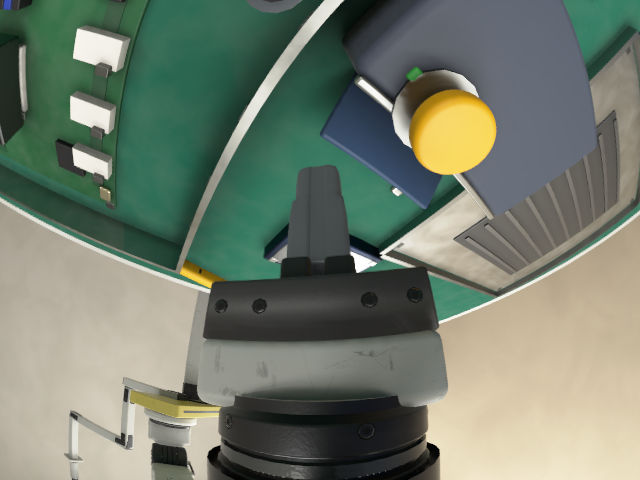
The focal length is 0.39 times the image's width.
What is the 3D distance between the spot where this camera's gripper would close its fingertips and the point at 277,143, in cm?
11.9

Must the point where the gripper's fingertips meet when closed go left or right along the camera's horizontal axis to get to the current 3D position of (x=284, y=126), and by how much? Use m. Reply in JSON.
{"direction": "left", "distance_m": 0.032}

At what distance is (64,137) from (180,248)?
0.249 meters

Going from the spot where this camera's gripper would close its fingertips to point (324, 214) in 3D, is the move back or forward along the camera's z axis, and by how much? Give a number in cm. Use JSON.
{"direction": "back", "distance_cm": 2.7}

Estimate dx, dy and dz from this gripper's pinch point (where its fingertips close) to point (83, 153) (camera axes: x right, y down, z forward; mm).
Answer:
(-269, -66, 54)

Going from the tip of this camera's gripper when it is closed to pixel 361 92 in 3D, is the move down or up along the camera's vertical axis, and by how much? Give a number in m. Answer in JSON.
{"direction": "up", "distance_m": 0.078}

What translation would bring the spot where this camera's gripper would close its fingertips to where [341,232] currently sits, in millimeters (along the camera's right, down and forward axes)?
(8, 29, -33)

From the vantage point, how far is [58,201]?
235 millimetres

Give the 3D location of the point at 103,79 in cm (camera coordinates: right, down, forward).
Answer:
(-19.8, -14.7, 13.1)

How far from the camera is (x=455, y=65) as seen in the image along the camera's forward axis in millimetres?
87

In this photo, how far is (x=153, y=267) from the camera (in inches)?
16.74

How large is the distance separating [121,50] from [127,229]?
0.913ft

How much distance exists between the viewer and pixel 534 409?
23.87 inches

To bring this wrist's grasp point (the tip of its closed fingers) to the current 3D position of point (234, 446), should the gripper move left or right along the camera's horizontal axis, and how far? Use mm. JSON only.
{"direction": "left", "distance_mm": 20}

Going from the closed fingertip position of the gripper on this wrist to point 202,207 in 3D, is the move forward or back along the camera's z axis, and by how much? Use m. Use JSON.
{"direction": "forward", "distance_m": 0.098}

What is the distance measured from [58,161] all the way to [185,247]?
0.226m

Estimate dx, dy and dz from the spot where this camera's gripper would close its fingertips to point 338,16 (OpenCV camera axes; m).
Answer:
(0.013, -0.127, 0.000)

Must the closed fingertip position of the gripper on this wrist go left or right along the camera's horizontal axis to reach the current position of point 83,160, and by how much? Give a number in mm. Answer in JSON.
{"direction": "left", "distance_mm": 277}

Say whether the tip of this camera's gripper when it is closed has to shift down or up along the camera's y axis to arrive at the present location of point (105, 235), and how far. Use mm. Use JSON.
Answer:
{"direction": "down", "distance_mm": 25}

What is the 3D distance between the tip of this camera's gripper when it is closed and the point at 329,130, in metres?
0.059
